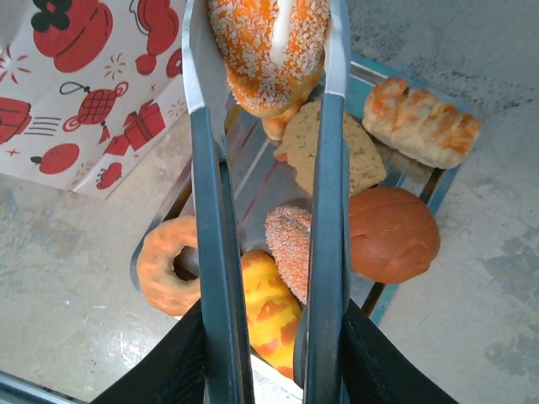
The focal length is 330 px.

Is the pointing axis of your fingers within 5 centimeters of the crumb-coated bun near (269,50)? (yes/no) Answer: no
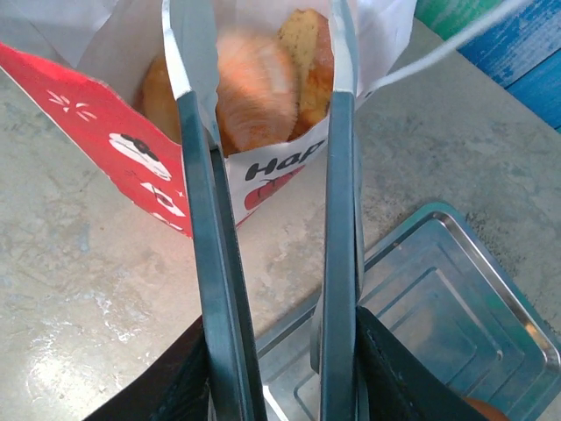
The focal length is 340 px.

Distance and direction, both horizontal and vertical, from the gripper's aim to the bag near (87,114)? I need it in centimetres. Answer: Adjust 9.2 centimeters to the left and 3.9 centimeters up.
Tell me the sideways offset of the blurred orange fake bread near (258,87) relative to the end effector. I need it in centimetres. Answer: 2.1 centimeters to the left, more or less.
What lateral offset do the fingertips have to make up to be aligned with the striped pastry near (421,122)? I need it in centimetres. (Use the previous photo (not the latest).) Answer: That's 14.0 centimeters to the right.
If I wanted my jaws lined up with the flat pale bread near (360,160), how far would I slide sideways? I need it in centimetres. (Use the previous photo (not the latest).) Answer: Best guess: 8.8 centimeters to the right.
